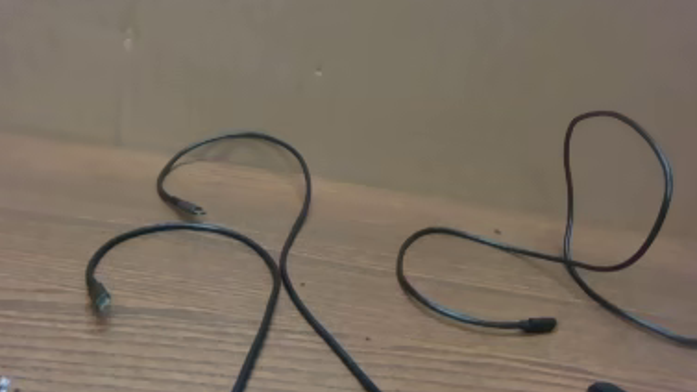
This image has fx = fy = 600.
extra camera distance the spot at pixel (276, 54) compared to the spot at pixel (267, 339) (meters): 0.197
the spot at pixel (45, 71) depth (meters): 0.580
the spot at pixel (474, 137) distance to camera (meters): 0.630
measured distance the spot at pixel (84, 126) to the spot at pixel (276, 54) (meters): 0.218
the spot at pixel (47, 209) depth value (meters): 0.474
